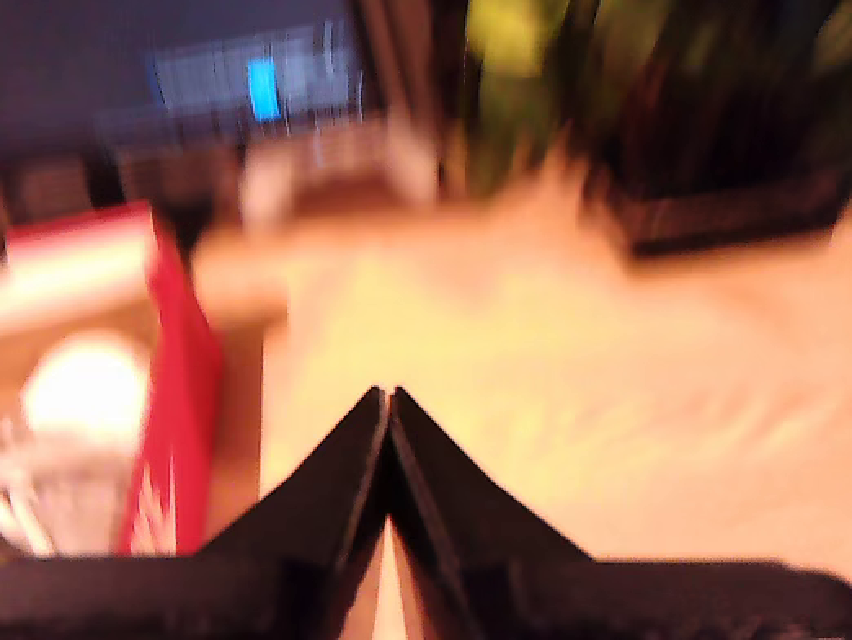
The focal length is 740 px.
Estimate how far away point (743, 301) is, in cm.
39.5
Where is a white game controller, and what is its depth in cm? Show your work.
Location: (350, 151)
Endpoints: (241, 183), (438, 155)
Size in pixels = √((438 − 241)² + (183 − 155)²) = 199 px
True size ≈ 15.1 cm
Distance = focal length × true size ÷ size in pixels = 740 × 15.1 ÷ 199 = 56.2 cm
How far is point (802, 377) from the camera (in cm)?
35.2
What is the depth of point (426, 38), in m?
0.50
